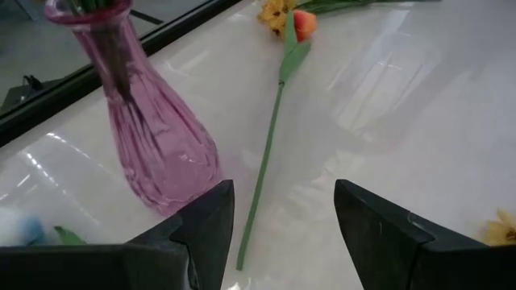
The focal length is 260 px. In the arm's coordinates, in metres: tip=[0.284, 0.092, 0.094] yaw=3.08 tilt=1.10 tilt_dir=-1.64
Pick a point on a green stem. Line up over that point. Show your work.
Green stem: pixel (246, 236)
Where the gripper would land: (275, 266)
Offset right in the picture ≈ -0.020 m
Offset up in the picture ≈ 0.021 m
Picture right, in the arm's axes = (cos(yaw), sin(yaw)) = (cos(3.08), sin(3.08)) = (-0.998, 0.062)
Picture up, in the arm's axes = (-sin(yaw), cos(yaw)) = (-0.062, -0.998)
Move = offset right * picture right + offset up * picture up = -0.020 * (-0.998, 0.062) + 0.021 * (-0.062, -0.998) = (0.019, -0.022) m
New position = tip + move = (0.284, 0.092) + (0.019, -0.022) = (0.303, 0.070) m
Distance to move = sqrt(0.019^2 + (-0.022)^2) = 0.029 m
Lined up before moving (within 0.02 m)? 0.029 >= 0.02, so no
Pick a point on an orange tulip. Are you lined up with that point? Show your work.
Orange tulip: pixel (305, 19)
Where the gripper would land: (275, 266)
Offset right in the picture ≈ 0.046 m
Offset up in the picture ≈ 0.277 m
Picture right, in the arm's axes = (cos(yaw), sin(yaw)) = (cos(3.08), sin(3.08)) = (-0.998, 0.062)
Picture up, in the arm's axes = (-sin(yaw), cos(yaw)) = (-0.062, -0.998)
Move = offset right * picture right + offset up * picture up = 0.046 * (-0.998, 0.062) + 0.277 * (-0.062, -0.998) = (-0.063, -0.274) m
New position = tip + move = (0.284, 0.092) + (-0.063, -0.274) = (0.221, -0.182) m
Distance to move = sqrt((-0.063)^2 + (-0.274)^2) = 0.281 m
Lined up (within 0.02 m)? 0.281 >= 0.02, so no
